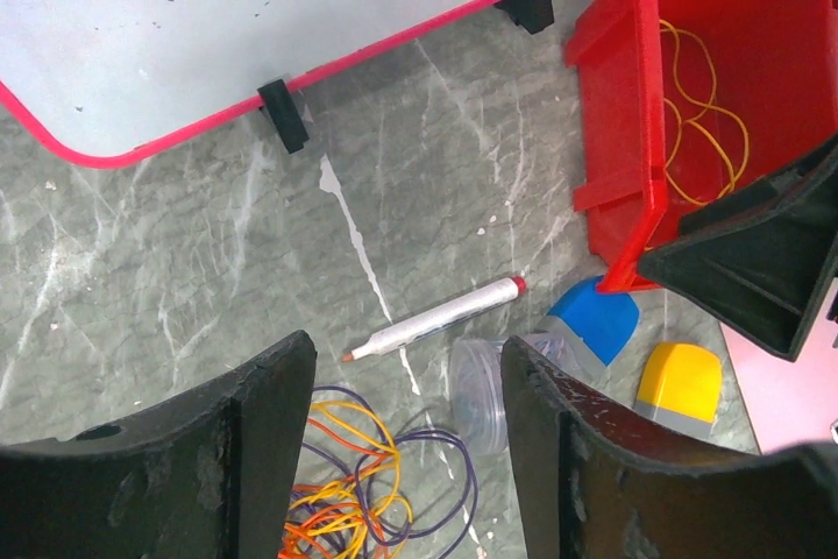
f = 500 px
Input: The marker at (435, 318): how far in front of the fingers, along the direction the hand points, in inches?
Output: 3.2 inches
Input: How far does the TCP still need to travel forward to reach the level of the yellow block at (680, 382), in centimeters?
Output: 6.2 centimeters
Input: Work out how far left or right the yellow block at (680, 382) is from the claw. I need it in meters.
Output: 0.156 meters right
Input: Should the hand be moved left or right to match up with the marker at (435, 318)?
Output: right
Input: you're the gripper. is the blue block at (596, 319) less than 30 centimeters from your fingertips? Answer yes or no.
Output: yes
